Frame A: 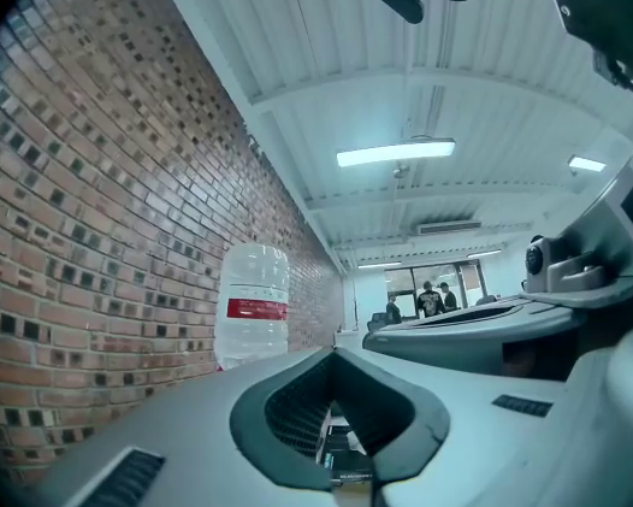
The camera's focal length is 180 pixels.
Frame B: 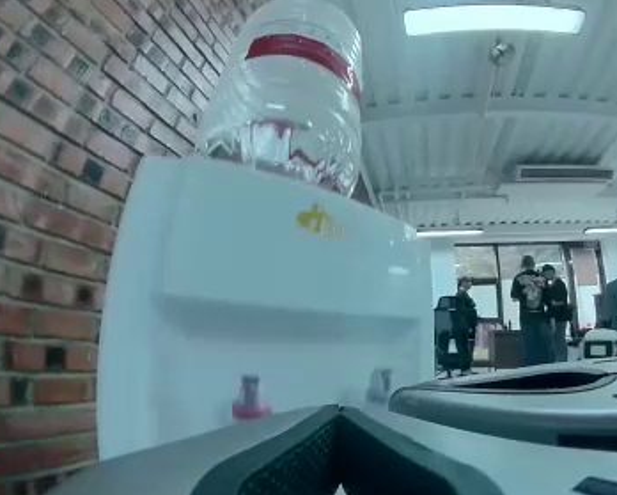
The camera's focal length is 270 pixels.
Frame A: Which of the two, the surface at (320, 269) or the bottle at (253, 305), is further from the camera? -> the surface at (320, 269)
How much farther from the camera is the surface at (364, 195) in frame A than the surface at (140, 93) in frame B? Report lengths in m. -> 2.12 metres
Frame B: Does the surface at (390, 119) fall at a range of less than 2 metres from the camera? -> no
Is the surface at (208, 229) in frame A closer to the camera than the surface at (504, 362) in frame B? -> yes
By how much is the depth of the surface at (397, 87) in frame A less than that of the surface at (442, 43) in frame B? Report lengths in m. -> 0.61 metres
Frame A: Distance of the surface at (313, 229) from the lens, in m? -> 2.95 metres
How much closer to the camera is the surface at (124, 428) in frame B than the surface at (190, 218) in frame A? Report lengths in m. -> 0.68 metres
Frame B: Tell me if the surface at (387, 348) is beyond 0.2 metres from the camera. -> yes
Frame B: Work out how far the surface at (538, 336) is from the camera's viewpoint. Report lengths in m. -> 2.59 metres
